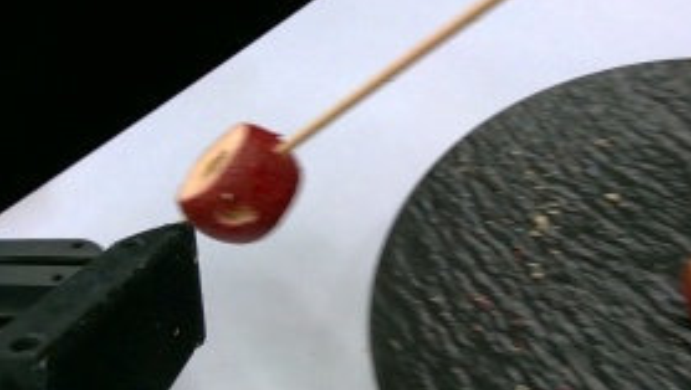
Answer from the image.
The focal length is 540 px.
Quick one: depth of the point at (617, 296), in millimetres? Around 179 mm
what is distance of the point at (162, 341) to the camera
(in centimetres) Around 8.1 cm
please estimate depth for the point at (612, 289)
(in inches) Around 7.1 in
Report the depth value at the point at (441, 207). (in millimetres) Around 230 mm
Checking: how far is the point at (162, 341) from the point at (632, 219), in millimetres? Around 177 mm
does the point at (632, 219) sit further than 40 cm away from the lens No
